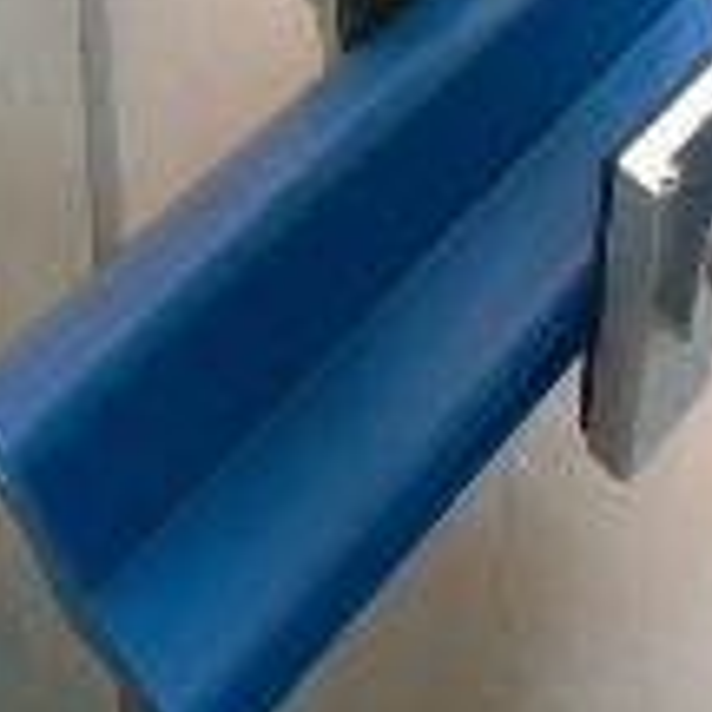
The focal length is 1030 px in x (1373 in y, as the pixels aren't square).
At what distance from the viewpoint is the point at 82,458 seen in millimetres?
116

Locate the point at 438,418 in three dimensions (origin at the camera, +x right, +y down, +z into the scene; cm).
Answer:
(1.0, 0.6, 12.5)

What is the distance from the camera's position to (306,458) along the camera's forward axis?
125mm

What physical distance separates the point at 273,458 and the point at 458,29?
51 mm

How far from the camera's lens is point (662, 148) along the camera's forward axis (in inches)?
4.45

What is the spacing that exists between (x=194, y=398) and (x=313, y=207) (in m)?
0.023

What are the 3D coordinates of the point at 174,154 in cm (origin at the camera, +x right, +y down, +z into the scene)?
(-4.5, -3.7, 26.8)

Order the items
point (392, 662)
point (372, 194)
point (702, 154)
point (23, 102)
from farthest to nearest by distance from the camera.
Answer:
point (23, 102)
point (392, 662)
point (372, 194)
point (702, 154)

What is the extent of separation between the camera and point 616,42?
6.22 inches

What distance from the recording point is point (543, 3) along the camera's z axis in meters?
0.148

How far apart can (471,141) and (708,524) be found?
0.302 feet

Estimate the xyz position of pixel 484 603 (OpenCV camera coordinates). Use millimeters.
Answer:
(25, 36, 194)

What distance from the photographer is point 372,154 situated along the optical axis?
0.133 meters

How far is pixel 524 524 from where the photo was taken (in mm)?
203

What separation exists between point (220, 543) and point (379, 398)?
0.024 metres

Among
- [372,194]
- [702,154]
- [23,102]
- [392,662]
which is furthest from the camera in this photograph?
[23,102]

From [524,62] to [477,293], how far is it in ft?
0.092

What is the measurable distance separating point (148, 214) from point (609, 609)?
13.3 centimetres

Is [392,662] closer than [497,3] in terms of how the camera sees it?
No

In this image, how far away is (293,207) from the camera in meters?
0.128

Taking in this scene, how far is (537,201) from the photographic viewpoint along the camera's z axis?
14.5 cm

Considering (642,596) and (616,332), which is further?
(642,596)
